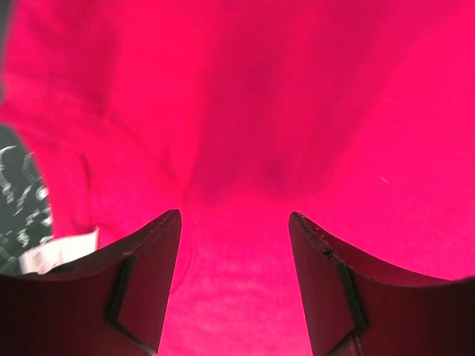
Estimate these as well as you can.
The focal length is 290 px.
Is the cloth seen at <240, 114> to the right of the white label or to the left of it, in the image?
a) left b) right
b
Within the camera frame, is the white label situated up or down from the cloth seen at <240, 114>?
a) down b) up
a
